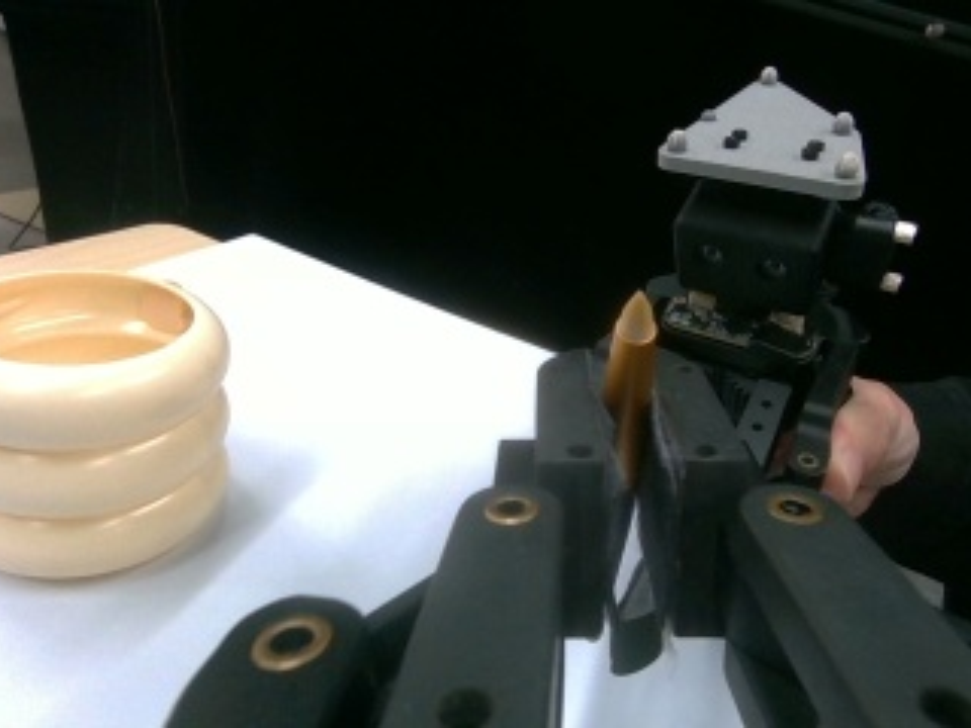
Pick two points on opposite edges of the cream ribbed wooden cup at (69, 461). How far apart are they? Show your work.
Physical span ≈ 12.6 cm
Edges: (69, 271), (69, 577)
Span in the image = 577 − 271 = 306 px
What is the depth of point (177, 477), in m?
0.265
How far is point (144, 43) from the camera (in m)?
1.158
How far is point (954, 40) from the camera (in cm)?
70.2
